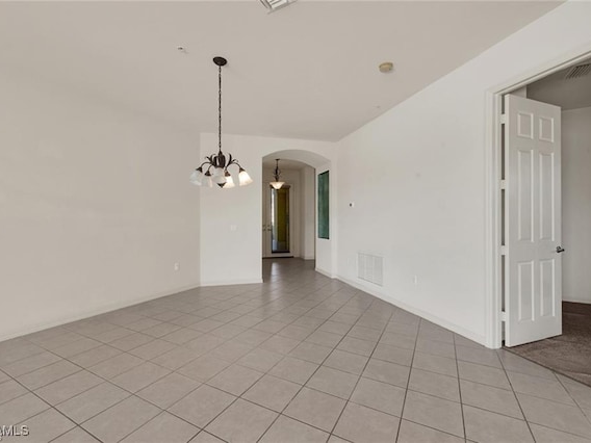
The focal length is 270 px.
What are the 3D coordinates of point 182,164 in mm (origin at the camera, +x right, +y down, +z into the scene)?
(-2091, -1047, 4996)

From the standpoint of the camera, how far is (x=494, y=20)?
234 cm

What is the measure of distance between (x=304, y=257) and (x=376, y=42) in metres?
7.26

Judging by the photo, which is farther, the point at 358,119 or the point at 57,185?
the point at 358,119

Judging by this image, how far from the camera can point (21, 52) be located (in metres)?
2.63

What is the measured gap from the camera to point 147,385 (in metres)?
2.12

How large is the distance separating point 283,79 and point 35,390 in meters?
3.70

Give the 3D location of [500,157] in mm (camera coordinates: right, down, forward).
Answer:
(2034, -636, 2770)

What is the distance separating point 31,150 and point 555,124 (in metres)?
5.87

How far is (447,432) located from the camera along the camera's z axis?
5.47 feet

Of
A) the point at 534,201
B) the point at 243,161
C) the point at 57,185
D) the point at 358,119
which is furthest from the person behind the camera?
the point at 243,161

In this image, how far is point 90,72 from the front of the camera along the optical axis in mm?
3017

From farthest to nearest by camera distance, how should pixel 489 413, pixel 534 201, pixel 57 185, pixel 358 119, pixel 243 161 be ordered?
pixel 243 161, pixel 358 119, pixel 57 185, pixel 534 201, pixel 489 413

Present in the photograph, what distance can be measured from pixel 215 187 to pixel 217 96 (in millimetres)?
2029

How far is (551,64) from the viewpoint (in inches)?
90.1

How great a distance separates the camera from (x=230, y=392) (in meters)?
2.04

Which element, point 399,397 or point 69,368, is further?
point 69,368

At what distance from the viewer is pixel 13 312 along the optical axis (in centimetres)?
298

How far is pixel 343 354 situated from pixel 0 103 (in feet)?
14.7

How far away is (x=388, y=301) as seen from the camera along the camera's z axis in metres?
4.29

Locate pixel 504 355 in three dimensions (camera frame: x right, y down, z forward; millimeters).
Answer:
(1951, 1253, 2618)

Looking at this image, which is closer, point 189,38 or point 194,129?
point 189,38

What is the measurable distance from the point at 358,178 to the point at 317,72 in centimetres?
242
